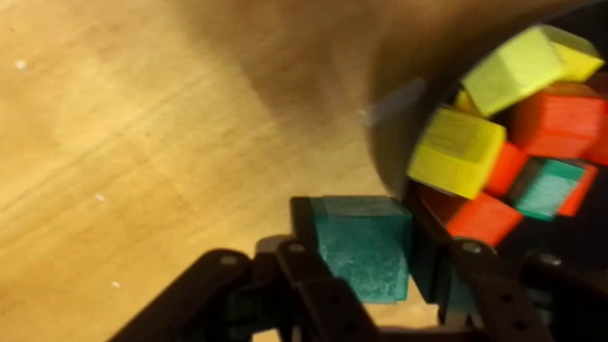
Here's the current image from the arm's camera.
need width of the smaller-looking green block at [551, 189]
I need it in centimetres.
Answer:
2.9 cm
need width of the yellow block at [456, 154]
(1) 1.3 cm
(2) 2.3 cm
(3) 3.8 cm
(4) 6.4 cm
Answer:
(3)
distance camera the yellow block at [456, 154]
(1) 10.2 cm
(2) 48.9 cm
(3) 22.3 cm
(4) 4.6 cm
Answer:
(3)
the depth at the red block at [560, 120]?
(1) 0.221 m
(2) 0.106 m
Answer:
(1)
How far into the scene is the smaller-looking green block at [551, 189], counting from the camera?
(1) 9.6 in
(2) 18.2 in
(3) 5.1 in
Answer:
(1)
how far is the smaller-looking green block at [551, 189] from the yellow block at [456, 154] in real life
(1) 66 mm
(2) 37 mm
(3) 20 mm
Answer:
(1)
